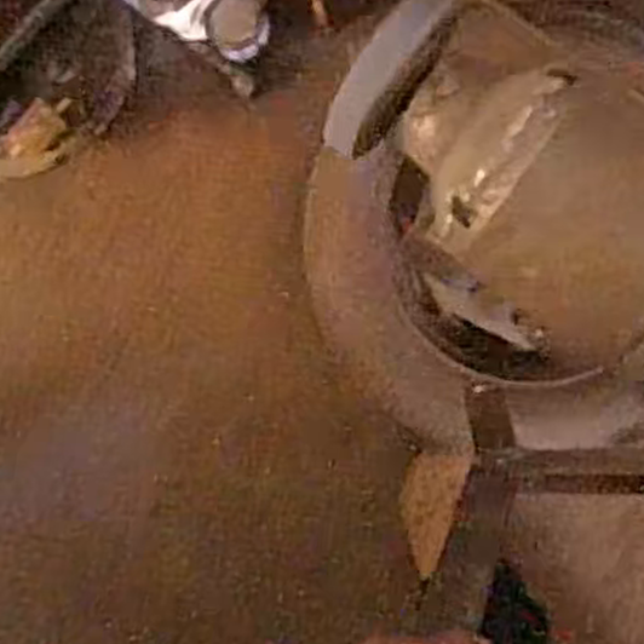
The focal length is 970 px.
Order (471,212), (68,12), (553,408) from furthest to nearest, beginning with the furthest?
(68,12) > (553,408) > (471,212)

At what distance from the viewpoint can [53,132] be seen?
1.237 meters

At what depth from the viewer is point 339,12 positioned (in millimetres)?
1165

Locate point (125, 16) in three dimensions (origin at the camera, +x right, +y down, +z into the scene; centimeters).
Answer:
(-24.8, -38.7, 124.5)

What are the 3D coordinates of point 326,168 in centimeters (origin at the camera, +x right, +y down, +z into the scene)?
(0.5, -17.6, 111.9)

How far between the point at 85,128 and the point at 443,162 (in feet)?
2.402

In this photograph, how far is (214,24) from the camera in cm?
121.9

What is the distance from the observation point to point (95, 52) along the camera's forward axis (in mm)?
1242

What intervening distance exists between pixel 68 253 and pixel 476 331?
550mm

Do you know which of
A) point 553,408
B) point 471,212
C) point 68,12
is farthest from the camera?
point 68,12

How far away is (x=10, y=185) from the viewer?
1242 mm

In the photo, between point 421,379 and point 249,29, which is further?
point 249,29

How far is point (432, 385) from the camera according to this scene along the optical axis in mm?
1108

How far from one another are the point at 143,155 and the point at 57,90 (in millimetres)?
141

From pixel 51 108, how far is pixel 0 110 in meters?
0.061

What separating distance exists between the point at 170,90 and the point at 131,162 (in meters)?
0.109

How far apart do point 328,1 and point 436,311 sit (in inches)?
15.24

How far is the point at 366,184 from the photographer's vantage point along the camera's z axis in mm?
1108

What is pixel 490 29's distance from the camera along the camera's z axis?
1.077 metres

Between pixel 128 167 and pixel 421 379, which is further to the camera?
pixel 128 167

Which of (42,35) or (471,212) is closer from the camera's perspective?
(471,212)

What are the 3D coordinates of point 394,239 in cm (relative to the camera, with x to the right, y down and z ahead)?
(8.3, -9.6, 111.7)

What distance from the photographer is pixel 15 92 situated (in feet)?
4.004
